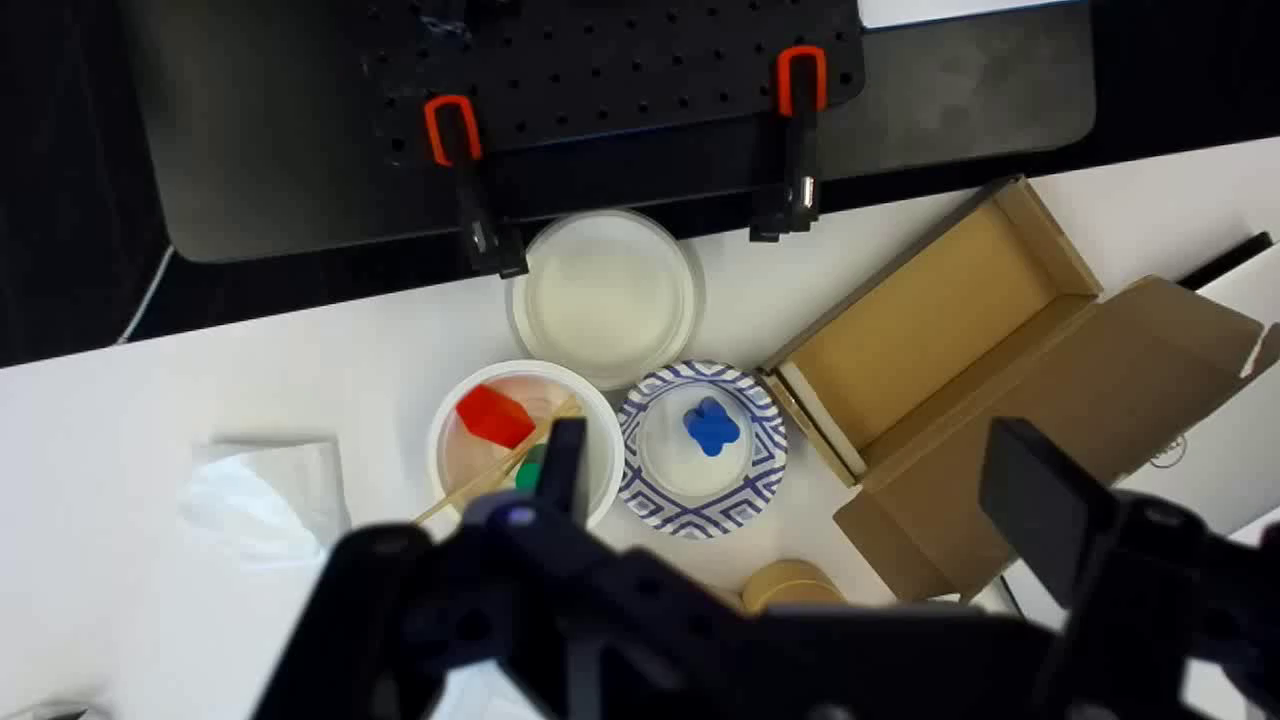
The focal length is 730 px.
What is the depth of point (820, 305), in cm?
64.7
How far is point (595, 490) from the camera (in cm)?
59.9
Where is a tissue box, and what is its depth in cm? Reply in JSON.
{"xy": [975, 338], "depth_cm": 65.1}
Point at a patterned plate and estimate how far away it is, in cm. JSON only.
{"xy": [700, 518], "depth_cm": 63.5}
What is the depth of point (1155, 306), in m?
0.58
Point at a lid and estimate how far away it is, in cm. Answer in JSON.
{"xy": [606, 291], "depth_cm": 63.6}
